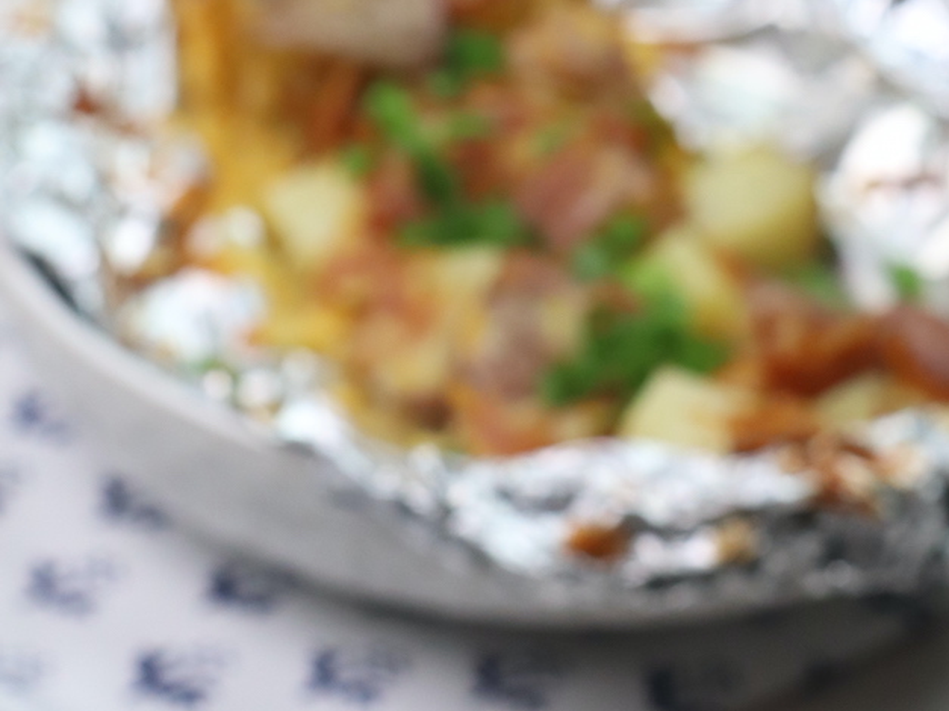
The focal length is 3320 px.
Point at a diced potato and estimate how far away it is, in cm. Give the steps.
Position in the image: (756, 206)
Edge pixels: (693, 170), (818, 241)
Apparent size = √((818 − 693)² + (241 − 170)²) = 144 px
True size ≈ 2.5 cm
Distance from the camera = focal length × true size / apparent size = 3320 × 2.5 / 144 = 57.6 cm
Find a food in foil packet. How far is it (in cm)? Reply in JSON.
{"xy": [507, 204], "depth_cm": 57.9}
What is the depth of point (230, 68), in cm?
58.8
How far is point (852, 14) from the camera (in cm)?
62.4
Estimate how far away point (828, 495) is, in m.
0.468
